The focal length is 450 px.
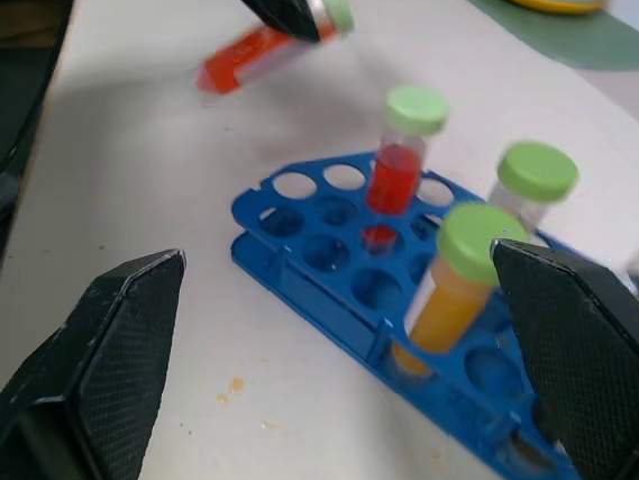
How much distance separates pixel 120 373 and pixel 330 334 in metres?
0.197

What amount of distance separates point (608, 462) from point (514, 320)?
0.103ft

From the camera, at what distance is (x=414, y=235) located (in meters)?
0.267

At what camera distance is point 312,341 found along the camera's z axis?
262 millimetres

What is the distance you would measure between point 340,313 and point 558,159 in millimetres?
131

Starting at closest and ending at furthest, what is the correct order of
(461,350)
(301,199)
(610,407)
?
1. (610,407)
2. (461,350)
3. (301,199)

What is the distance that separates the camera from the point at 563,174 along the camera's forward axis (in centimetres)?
20.4

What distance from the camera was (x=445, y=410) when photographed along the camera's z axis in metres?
0.238

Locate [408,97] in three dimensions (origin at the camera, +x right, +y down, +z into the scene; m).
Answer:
(0.047, -0.076, 0.235)

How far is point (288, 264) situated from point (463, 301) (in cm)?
10.1

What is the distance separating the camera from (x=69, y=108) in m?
0.384

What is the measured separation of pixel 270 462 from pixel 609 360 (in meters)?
0.186

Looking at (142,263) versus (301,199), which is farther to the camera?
(301,199)

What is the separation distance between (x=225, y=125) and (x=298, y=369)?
23.3cm

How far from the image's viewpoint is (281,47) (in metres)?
0.280

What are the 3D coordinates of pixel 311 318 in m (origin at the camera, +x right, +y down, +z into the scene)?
(-0.005, 0.046, 0.261)

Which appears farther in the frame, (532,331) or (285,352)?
(285,352)

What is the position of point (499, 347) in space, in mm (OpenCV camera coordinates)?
(88, 53, 221)

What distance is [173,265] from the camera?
3.63 inches

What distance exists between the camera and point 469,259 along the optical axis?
0.165m

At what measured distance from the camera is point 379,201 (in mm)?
272

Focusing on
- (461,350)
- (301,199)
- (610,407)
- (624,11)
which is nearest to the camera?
(610,407)

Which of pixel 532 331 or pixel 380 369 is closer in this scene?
pixel 532 331
